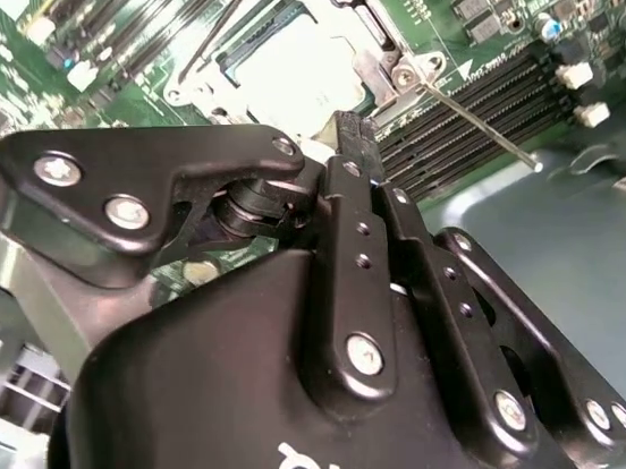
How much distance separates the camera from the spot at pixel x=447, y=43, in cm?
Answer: 17.4 cm
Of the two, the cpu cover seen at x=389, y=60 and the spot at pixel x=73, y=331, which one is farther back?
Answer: the cpu cover seen at x=389, y=60
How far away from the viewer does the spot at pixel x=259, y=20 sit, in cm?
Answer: 16.8 cm
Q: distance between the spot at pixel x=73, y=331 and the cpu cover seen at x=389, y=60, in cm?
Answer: 15.3 cm
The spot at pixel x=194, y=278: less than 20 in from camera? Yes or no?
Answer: yes
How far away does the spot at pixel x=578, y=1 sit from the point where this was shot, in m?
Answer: 0.163 m
